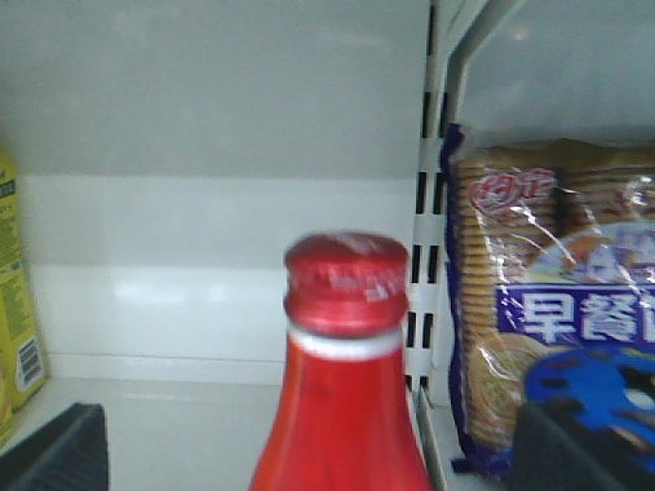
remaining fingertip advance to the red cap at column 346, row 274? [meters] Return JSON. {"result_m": 0.025}
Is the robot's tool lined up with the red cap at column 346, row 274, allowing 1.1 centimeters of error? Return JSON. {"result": false}
